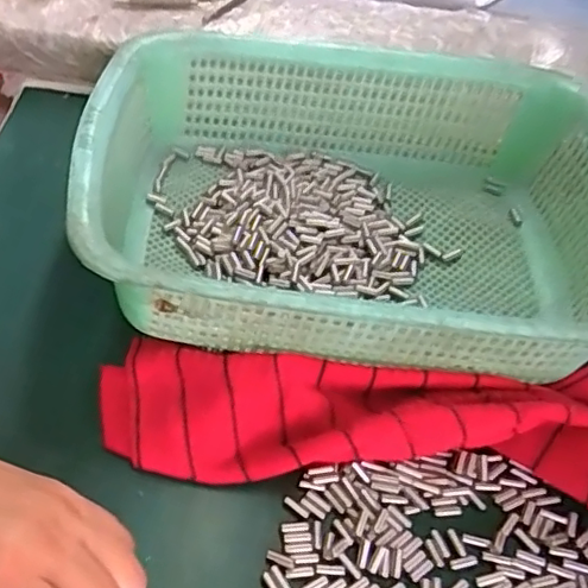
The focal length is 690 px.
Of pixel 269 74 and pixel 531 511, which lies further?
pixel 269 74

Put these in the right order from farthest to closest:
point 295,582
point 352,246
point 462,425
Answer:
point 352,246, point 462,425, point 295,582

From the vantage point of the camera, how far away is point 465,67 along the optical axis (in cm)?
46.6

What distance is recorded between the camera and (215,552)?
0.309 metres

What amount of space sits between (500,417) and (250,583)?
14.4cm

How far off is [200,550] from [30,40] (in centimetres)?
37.2

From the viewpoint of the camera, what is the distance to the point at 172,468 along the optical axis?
0.328m

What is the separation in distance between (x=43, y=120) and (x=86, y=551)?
33.7cm

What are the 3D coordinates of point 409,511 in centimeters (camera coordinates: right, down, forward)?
(5.5, 10.6, 34.3)

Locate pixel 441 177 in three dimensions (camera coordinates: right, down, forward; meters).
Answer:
(0.095, -0.076, 0.496)

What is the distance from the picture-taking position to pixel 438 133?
488 mm

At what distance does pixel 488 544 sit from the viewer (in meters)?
0.339

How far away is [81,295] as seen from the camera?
0.382 m

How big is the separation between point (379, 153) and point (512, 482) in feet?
0.773

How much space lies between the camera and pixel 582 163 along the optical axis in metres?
0.449

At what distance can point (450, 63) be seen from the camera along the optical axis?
0.464 metres

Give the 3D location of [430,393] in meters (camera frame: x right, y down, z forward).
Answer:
(0.066, 0.051, 0.359)

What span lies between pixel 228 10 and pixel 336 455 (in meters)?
0.359

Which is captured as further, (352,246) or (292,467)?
(352,246)

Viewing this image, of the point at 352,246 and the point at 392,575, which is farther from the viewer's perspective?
the point at 352,246

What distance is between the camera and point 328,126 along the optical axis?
0.477m

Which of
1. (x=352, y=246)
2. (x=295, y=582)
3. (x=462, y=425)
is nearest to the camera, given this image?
(x=295, y=582)
